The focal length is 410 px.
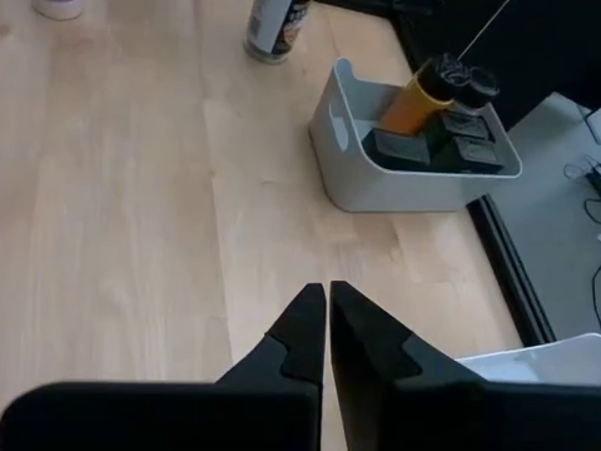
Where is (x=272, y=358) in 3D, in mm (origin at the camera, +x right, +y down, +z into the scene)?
(-5, 21, 64)

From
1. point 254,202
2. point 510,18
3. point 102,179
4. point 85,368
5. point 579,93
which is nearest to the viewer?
point 85,368

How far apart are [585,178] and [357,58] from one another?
2311mm

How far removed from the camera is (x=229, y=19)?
492mm

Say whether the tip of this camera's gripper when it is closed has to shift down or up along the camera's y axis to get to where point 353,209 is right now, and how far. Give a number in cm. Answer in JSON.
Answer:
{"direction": "up", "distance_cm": 3.5}

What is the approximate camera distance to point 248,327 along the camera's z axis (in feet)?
1.058

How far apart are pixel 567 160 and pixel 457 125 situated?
7.728ft

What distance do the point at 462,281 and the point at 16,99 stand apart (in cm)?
45.6

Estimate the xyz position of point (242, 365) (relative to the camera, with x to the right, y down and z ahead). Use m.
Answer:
(-0.009, 0.022, 0.062)

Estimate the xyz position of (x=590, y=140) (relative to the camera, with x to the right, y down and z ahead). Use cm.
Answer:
(177.3, -51.8, 252.4)

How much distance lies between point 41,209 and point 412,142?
313mm

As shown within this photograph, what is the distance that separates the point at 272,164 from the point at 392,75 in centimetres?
25.9

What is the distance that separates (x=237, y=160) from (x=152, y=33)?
181 millimetres

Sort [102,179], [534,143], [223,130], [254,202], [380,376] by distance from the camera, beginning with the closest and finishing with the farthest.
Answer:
[380,376], [102,179], [254,202], [223,130], [534,143]

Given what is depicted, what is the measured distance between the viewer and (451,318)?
0.400 m

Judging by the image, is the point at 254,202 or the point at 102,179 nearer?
the point at 102,179

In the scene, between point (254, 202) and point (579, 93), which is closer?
point (254, 202)

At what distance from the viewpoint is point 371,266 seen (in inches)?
15.54

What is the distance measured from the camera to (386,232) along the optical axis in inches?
16.61

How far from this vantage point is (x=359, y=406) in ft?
0.248

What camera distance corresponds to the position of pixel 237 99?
0.435 m

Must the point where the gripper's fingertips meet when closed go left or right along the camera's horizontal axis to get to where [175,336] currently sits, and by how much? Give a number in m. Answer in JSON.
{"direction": "left", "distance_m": 0.100}

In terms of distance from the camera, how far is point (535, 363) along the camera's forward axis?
0.386 meters

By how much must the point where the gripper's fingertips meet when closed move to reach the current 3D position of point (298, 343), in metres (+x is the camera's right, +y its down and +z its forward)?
(-0.007, 0.001, -0.040)

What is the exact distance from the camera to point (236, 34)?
485 millimetres

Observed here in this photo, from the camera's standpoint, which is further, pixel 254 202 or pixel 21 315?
pixel 254 202

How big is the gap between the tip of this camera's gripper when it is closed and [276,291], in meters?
0.242
